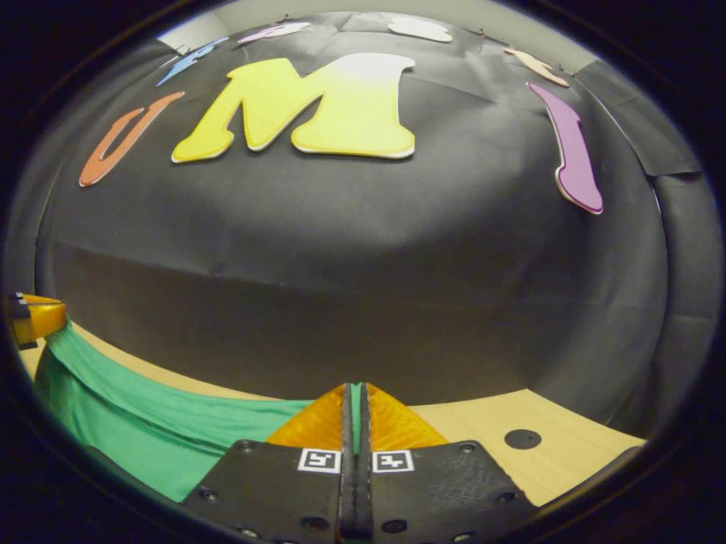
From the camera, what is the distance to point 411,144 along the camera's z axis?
241 millimetres

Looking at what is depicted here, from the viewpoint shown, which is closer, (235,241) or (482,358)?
(235,241)

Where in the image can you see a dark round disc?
(522, 437)

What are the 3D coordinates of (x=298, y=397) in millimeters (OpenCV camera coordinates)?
(-81, 177, 257)

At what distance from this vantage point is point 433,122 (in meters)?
0.247

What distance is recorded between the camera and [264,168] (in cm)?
23.3

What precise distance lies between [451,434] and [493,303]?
19.8cm

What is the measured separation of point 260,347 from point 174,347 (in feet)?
0.433

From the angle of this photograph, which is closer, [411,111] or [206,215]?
[206,215]

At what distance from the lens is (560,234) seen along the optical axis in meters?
0.252

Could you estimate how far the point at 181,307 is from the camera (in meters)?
0.221

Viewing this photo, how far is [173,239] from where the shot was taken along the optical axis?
21.6cm

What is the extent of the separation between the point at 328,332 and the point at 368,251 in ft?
0.340

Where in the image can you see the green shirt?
(161, 431)

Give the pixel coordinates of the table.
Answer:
(555,453)

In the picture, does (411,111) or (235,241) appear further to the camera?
(411,111)

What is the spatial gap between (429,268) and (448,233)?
0.047 m

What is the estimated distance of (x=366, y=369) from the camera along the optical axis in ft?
0.838

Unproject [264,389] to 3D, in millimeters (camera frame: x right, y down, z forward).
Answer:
(-123, 166, 250)

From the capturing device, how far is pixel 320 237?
230mm
